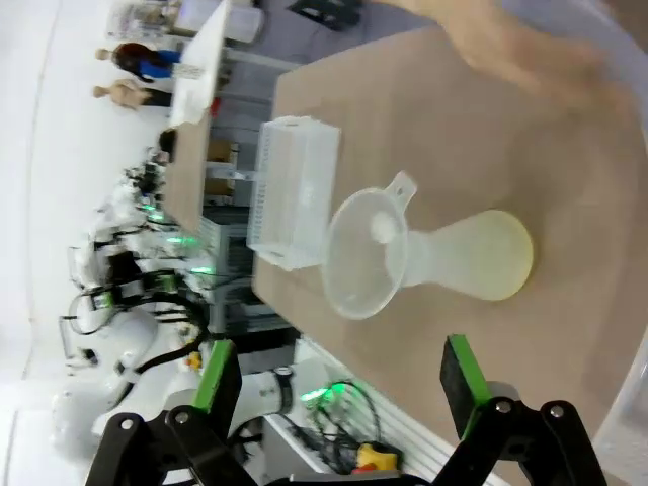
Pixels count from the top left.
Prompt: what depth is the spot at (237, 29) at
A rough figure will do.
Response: approx. 127 in

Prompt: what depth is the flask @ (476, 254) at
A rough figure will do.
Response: approx. 13 in

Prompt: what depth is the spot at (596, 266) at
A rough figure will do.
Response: approx. 12 in

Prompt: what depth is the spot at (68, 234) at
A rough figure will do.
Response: approx. 151 in

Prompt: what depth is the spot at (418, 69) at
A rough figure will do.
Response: approx. 20 in

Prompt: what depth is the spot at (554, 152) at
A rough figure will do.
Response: approx. 13 in

